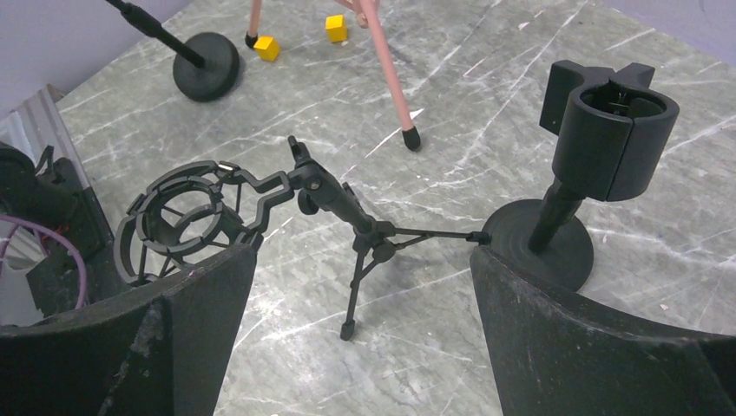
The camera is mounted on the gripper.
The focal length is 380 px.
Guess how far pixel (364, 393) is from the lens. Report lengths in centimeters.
I'd say 37.4 cm.
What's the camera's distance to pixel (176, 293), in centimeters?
Roughly 9.4 cm from the viewpoint.
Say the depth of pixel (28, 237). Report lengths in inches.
It's about 21.8 in away.
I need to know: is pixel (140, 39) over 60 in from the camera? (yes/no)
No
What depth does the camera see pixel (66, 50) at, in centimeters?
66.7 cm.
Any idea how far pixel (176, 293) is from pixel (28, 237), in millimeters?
Roughly 652 mm.
